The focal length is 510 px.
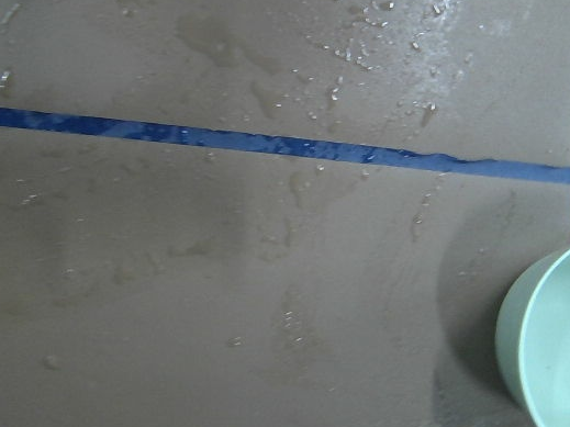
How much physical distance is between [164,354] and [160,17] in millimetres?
184

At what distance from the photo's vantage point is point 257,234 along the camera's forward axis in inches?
10.95

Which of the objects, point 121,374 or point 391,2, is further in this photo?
point 391,2

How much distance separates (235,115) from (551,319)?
20.8cm

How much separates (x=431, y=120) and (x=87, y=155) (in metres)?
0.19

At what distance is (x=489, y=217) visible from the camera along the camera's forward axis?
292 millimetres

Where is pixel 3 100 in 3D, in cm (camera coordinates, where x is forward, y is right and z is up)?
(27.0, -15.2, 6.1)

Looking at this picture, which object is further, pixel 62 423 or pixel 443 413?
pixel 443 413

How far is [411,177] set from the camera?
0.948ft

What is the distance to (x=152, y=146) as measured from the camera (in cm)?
27.6

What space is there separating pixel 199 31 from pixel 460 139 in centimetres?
15.9

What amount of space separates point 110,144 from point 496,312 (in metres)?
0.23

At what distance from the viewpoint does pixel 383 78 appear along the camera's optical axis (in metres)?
0.29

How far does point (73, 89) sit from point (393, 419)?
250 millimetres

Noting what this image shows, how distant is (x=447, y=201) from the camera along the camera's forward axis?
29.0 cm

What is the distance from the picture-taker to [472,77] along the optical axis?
0.30 m

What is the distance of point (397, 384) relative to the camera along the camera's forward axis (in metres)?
0.28

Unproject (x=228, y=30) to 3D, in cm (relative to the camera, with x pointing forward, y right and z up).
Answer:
(28.5, -3.1, 10.2)

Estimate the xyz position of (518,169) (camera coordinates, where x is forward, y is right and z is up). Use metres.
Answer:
(0.296, 0.133, 0.025)

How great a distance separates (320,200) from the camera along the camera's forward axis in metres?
0.28
